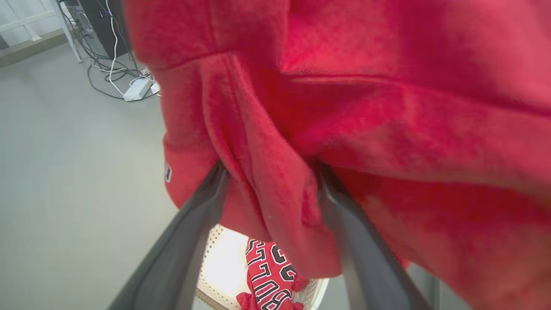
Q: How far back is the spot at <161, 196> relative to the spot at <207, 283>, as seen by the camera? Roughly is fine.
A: Around 200 mm
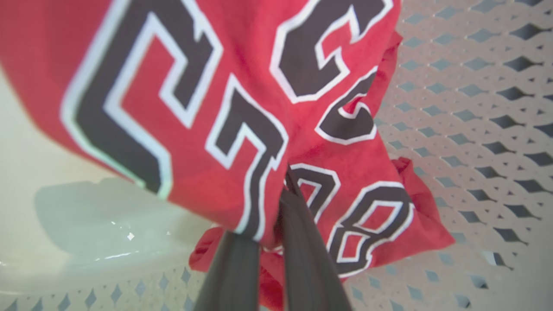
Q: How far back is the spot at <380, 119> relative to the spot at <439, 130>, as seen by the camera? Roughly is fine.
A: Around 27 mm
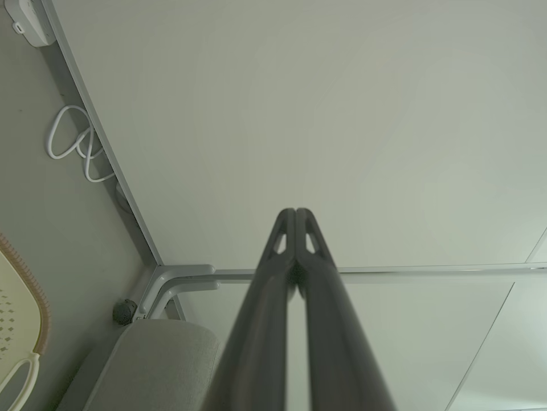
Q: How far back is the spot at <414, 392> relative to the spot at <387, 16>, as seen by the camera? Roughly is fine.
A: Around 797 mm
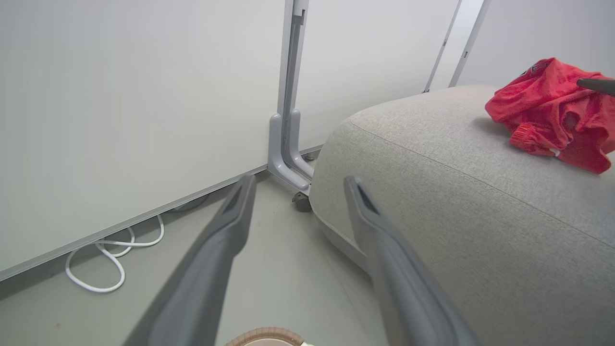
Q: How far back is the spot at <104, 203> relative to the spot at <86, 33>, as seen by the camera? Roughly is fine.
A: Around 123 mm
